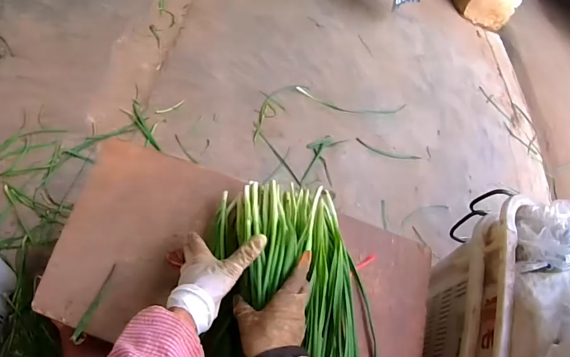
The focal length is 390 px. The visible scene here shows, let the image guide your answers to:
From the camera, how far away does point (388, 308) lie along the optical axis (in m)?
0.587

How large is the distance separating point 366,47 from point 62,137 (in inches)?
43.29

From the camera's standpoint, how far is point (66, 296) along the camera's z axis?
447mm

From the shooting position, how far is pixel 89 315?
44.4cm

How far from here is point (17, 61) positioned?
3.051ft

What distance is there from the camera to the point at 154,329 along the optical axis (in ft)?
1.085

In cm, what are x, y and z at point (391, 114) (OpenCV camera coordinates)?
(36.1, -21.4, 126.2)

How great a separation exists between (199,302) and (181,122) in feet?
2.336

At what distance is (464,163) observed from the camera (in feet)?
4.168

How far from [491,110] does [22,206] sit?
1.699 m

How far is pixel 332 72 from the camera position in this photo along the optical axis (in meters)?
1.265

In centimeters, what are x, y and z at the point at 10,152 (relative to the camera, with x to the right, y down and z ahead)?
(-68.0, -8.1, 80.0)

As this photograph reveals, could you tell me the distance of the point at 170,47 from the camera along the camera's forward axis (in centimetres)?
113.6

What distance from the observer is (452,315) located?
2.161 ft

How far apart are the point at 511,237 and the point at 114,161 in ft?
2.133

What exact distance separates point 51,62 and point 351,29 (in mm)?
1093

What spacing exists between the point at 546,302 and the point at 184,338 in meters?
0.497

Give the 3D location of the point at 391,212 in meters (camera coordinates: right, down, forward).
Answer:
(0.301, 0.091, 1.065)
